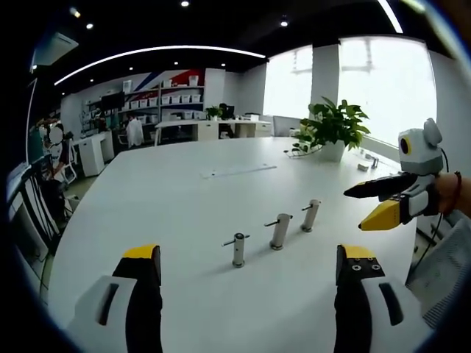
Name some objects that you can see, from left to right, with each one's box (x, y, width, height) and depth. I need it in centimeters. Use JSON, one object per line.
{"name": "white desk", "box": [49, 138, 367, 215], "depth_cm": 27.6}
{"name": "white storage bin", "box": [149, 97, 8, 10], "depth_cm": 390.1}
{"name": "white desk", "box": [155, 119, 116, 27], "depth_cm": 278.6}
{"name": "white storage bin", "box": [161, 96, 9, 8], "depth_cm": 406.8}
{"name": "white storage bin", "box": [171, 95, 9, 9], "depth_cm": 418.1}
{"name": "white storage bin", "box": [189, 76, 10, 11], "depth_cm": 427.7}
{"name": "white drawer cabinet", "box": [197, 121, 22, 20], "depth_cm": 280.7}
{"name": "green potted plant", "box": [205, 106, 17, 15], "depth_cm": 319.7}
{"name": "silver metal cylinder", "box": [233, 233, 12, 35], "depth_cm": 18.2}
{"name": "silver metal cylinder", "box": [269, 213, 23, 38], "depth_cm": 22.3}
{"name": "green potted plant", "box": [292, 97, 78, 65], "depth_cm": 67.5}
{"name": "silver metal cylinder", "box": [300, 199, 21, 33], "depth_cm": 26.6}

